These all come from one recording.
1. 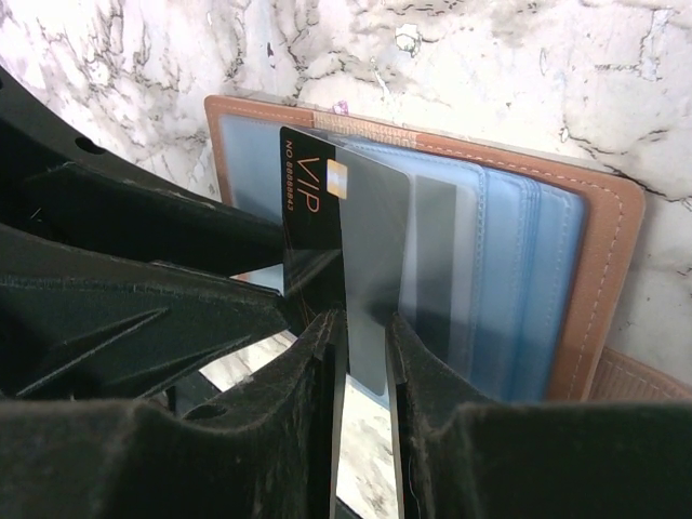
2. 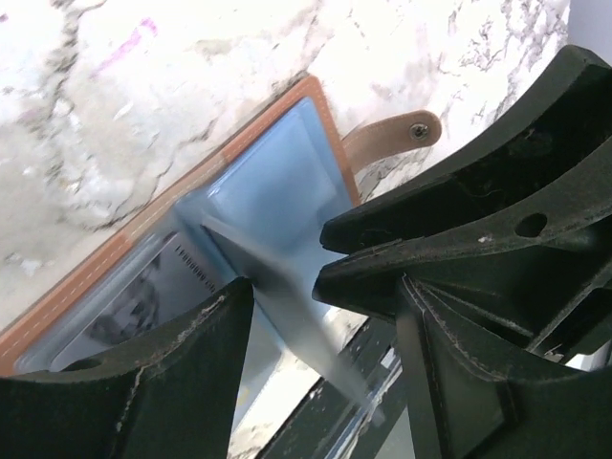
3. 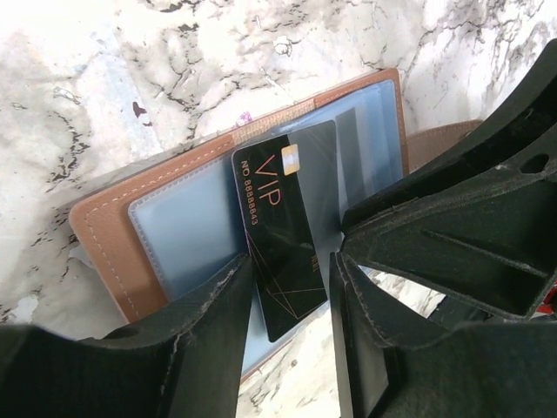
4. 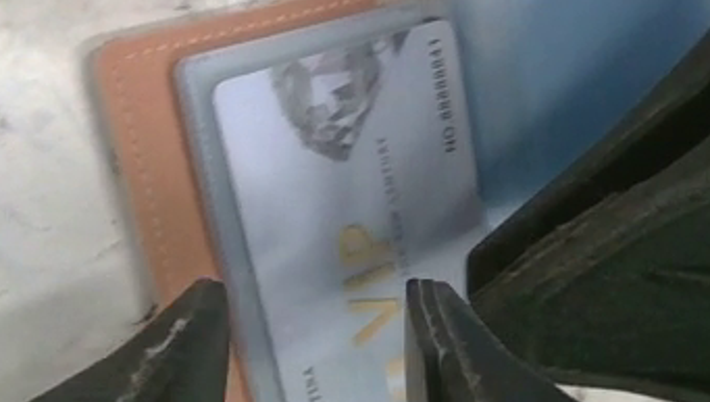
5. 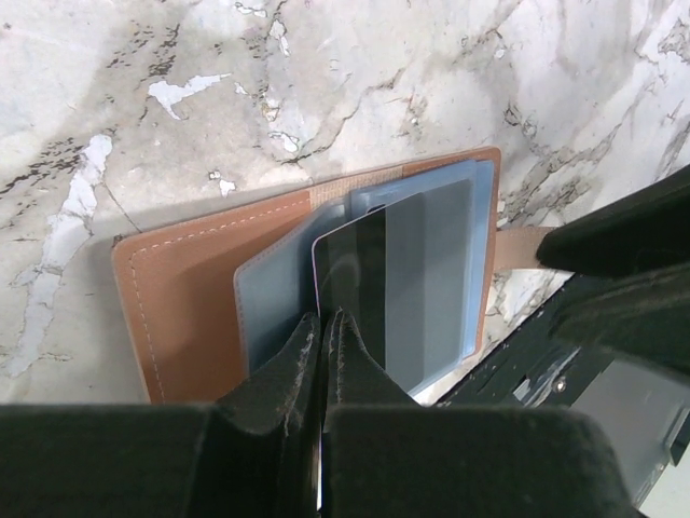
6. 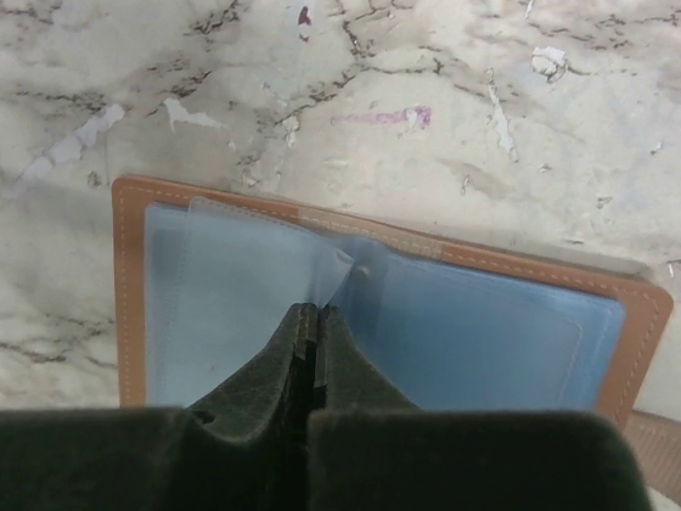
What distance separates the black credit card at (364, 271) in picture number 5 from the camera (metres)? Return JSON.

{"answer_m": 0.156}

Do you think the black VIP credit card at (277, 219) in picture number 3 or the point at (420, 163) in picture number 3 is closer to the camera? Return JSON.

{"answer": "black VIP credit card at (277, 219) in picture number 3"}

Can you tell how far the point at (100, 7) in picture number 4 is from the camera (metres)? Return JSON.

{"answer_m": 0.164}

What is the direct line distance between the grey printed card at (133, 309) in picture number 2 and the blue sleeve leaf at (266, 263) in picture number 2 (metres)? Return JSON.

{"answer_m": 0.048}

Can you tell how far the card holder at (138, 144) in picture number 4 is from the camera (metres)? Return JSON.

{"answer_m": 0.171}

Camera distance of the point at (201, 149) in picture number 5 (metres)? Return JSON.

{"answer_m": 0.122}

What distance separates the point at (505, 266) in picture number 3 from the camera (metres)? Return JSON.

{"answer_m": 0.142}

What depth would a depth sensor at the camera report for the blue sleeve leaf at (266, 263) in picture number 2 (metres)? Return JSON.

{"answer_m": 0.142}

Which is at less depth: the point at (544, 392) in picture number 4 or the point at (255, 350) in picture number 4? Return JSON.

{"answer": "point at (544, 392) in picture number 4"}

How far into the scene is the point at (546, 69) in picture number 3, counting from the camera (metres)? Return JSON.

{"answer_m": 0.145}

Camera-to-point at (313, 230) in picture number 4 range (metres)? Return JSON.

{"answer_m": 0.184}

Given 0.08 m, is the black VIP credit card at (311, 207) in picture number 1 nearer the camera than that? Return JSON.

{"answer": false}

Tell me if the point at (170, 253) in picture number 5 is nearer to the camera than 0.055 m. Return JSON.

{"answer": false}

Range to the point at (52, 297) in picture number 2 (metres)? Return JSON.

{"answer_m": 0.127}

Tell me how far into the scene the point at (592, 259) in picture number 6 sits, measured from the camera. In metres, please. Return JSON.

{"answer_m": 0.140}

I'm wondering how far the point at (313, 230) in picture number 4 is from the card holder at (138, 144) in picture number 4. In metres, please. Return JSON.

{"answer_m": 0.039}

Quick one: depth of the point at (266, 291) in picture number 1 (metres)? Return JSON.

{"answer_m": 0.153}

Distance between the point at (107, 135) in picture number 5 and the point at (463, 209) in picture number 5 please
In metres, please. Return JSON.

{"answer_m": 0.131}

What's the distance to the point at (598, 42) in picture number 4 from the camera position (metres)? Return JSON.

{"answer_m": 0.206}

